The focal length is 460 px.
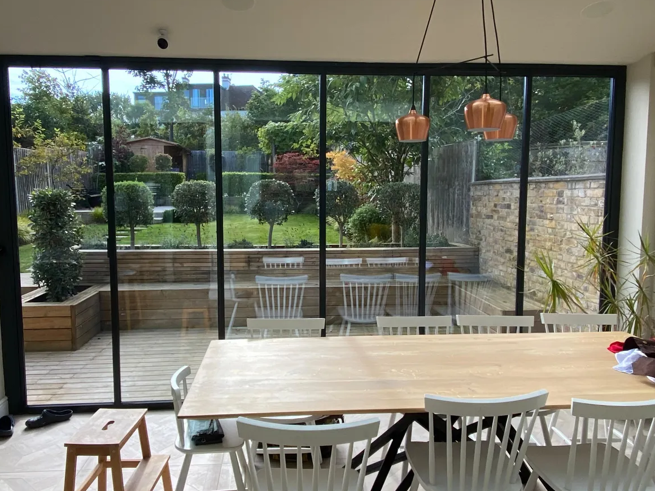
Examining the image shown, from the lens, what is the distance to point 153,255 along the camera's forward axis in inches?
135

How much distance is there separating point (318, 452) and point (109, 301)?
245cm

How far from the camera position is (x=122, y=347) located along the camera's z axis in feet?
11.3

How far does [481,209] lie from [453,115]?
76cm

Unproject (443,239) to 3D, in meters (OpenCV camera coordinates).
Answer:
(0.91, -0.05, 3.66)

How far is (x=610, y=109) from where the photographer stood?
3.62 m

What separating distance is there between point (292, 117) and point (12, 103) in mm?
1958

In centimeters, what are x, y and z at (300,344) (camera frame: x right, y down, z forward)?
(-15, 55, 254)

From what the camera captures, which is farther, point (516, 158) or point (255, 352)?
point (516, 158)

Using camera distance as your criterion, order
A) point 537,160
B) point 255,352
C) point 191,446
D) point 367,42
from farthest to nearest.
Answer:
point 537,160
point 367,42
point 255,352
point 191,446

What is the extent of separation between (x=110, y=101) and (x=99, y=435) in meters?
2.28

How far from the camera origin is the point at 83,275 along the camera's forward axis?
11.1 ft

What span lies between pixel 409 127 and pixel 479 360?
1.19 meters

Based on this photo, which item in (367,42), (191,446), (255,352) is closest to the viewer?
(191,446)

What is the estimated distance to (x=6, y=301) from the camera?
10.6 ft

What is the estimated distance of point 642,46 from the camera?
10.5 feet

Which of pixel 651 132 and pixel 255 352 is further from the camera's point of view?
pixel 651 132

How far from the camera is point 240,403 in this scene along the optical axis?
5.90ft

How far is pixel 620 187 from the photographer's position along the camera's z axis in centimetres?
361

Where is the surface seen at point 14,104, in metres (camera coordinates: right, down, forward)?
(-2.19, -0.99, 3.19)

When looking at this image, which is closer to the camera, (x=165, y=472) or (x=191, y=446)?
(x=191, y=446)

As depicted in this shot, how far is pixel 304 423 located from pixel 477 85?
2760 mm

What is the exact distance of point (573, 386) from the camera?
6.49ft
